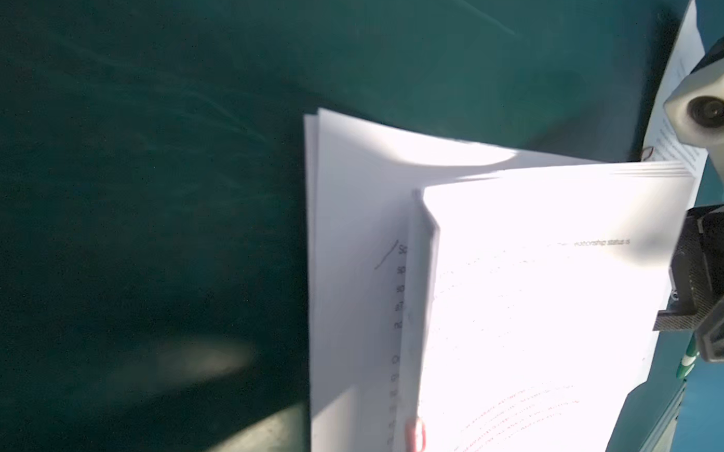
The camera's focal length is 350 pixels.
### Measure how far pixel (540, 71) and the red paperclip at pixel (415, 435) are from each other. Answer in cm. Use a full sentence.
As the crow flies, pixel (540, 71) to the red paperclip at pixel (415, 435) is 14.0 cm.

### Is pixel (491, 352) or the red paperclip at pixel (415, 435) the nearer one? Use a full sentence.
Of pixel (491, 352) and the red paperclip at pixel (415, 435), the one in front from the camera's view is the red paperclip at pixel (415, 435).

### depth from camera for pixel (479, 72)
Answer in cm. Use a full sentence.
The range from the camera to pixel (479, 72) is 12.3 cm.

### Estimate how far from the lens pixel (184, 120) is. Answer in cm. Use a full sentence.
Pixel (184, 120) lies at roughly 7.9 cm from the camera.

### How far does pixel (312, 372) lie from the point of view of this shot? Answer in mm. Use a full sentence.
From the lens, pixel (312, 372) is about 102 mm away.

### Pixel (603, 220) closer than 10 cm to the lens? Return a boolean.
False

